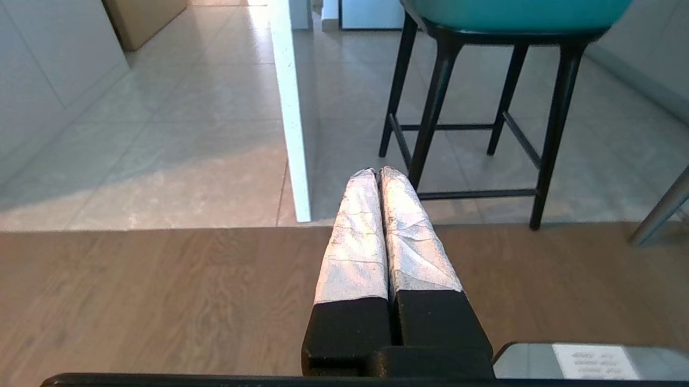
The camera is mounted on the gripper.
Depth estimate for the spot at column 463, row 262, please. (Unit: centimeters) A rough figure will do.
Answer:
I'd say 95 cm.
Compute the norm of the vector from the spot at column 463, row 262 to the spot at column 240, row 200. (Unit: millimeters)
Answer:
Straight line: 689 mm.
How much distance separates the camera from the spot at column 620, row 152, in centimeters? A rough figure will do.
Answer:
Maybe 130 cm.
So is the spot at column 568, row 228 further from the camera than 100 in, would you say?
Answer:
no
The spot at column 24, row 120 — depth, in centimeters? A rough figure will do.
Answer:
About 125 cm.
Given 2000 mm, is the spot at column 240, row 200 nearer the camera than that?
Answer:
yes
